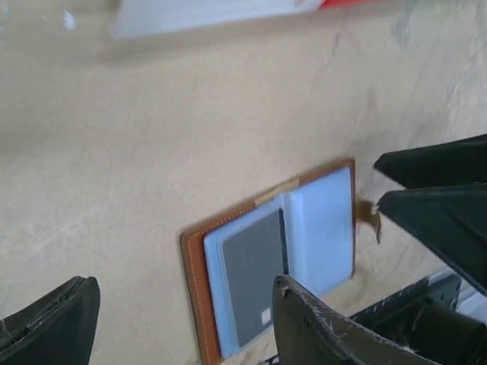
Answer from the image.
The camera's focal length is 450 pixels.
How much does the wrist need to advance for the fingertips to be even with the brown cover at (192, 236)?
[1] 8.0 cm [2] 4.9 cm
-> 1
